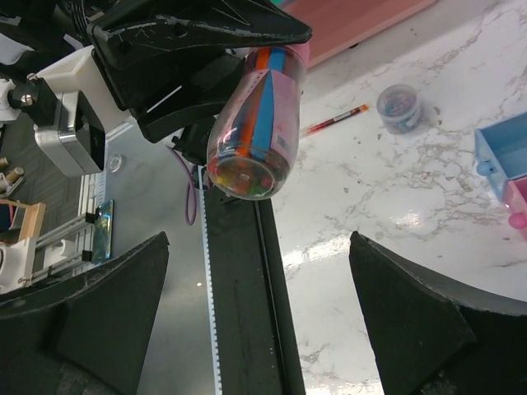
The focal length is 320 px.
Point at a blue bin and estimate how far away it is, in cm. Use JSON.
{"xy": [500, 141], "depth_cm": 41.6}
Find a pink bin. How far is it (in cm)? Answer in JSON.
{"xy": [515, 199], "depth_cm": 36.3}
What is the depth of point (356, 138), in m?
0.552
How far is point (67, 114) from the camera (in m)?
0.187
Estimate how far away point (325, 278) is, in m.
0.509
